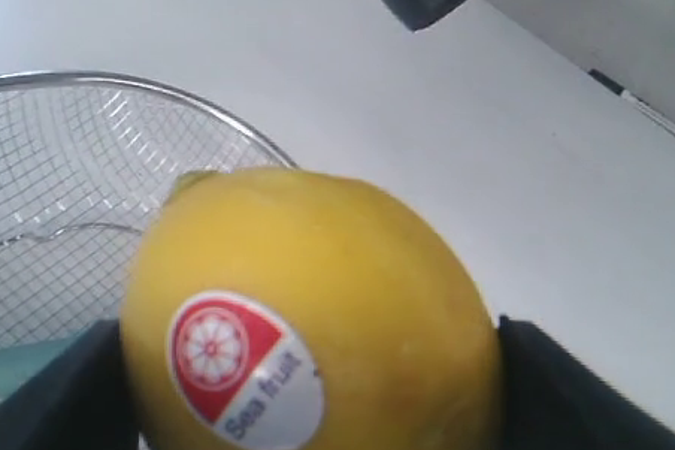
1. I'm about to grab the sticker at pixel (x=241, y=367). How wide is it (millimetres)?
23mm
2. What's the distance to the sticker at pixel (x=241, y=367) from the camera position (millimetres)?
92mm
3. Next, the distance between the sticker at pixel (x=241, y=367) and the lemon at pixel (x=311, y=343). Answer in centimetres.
1cm
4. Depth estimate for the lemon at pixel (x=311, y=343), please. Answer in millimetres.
92mm
